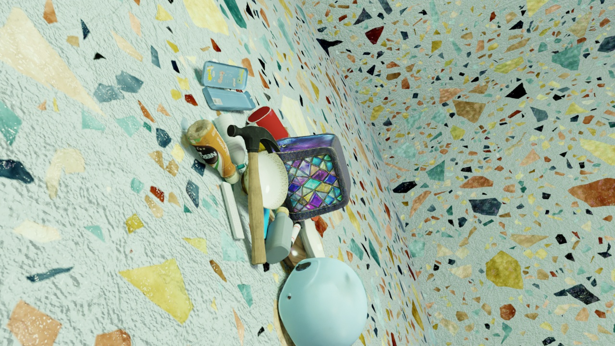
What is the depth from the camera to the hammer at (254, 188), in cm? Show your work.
Opposite edges: (236, 126), (262, 264)
Physical size parallel to the image plane ≈ 31.5 cm
Apparent size = sqrt((262 - 236)^2 + (264 - 126)^2) = 140 px
Focal length ≈ 440 px
Distance = focal length * physical size / apparent size = 440 * 31.5 / 140 = 99.0 cm
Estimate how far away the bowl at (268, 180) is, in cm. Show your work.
Opposite edges: (265, 150), (265, 208)
Physical size parallel to the image plane ≈ 14.1 cm
Apparent size = 208 - 150 = 58 px
Distance = focal length * physical size / apparent size = 440 * 14.1 / 58 = 107.0 cm
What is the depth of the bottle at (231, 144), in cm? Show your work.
Opposite edges: (220, 114), (244, 166)
Physical size parallel to the image plane ≈ 13.8 cm
Apparent size = sqrt((244 - 220)^2 + (166 - 114)^2) = 57 px
Distance = focal length * physical size / apparent size = 440 * 13.8 / 57 = 106.5 cm
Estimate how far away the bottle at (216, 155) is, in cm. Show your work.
Opposite edges: (193, 123), (236, 182)
Physical size parallel to the image plane ≈ 15.8 cm
Apparent size = sqrt((236 - 193)^2 + (182 - 123)^2) = 73 px
Distance = focal length * physical size / apparent size = 440 * 15.8 / 73 = 95.2 cm
